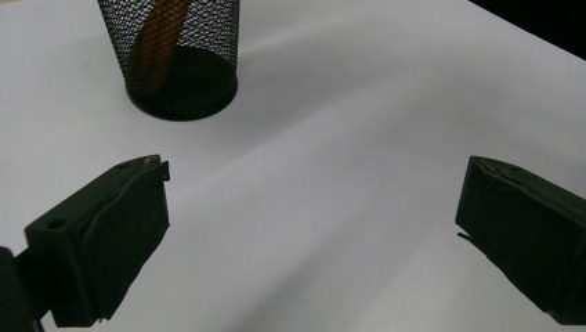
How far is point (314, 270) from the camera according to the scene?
0.169m

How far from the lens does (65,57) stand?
0.232 m

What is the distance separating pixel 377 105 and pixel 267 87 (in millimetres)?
97

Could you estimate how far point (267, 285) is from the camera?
0.524ft

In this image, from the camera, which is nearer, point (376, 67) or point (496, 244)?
point (496, 244)

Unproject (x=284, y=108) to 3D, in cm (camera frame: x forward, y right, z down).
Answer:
(24.0, -0.7, -4.6)

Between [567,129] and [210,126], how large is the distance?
33.4 cm

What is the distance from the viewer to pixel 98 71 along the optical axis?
230 mm

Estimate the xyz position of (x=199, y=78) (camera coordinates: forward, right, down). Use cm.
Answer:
(19.8, -6.2, -5.8)

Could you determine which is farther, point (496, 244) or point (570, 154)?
point (570, 154)

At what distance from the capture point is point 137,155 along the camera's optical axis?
19.3cm

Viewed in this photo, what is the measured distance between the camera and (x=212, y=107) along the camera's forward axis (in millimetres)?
220

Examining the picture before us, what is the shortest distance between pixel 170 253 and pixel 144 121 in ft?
0.329

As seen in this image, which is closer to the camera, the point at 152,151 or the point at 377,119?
the point at 152,151

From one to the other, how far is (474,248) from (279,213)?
129 millimetres

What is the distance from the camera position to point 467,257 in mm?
190

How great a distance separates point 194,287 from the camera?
0.502 feet

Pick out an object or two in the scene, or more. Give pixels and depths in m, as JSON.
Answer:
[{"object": "cup", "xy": [172, 62], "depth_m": 0.182}, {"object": "brush handle", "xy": [155, 42], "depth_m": 0.169}]
